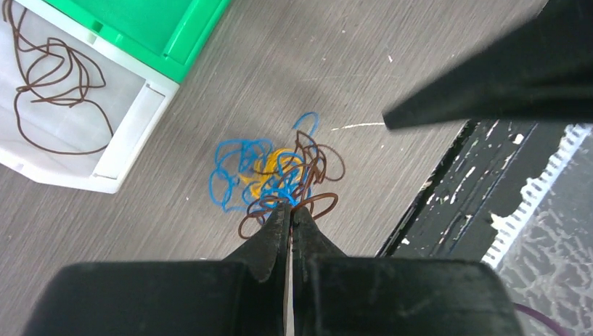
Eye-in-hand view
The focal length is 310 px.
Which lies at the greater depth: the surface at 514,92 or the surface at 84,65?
the surface at 84,65
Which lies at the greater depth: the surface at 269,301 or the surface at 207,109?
the surface at 207,109
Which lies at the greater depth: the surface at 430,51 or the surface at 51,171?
the surface at 430,51
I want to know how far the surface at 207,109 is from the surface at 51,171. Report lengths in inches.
5.6 inches
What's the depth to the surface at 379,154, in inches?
13.8 inches
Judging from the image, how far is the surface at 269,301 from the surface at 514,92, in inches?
3.4 inches
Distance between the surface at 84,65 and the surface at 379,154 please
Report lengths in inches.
12.3 inches
